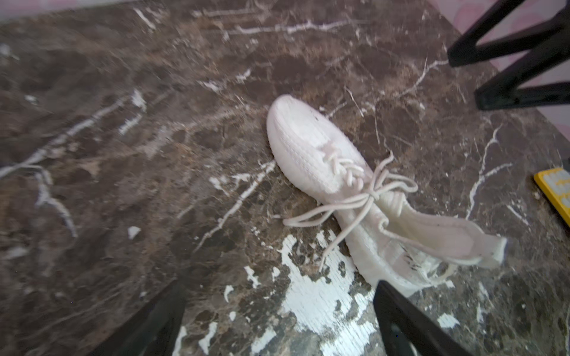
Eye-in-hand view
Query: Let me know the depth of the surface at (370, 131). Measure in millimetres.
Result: 296 mm.
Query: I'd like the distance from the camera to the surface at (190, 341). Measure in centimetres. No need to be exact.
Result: 17 cm.
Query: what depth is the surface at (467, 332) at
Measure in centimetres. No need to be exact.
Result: 22 cm.
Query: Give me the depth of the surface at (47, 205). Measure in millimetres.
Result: 178 mm.
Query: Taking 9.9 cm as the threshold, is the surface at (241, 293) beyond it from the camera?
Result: Yes.
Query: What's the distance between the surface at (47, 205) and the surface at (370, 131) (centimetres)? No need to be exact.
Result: 37 cm.
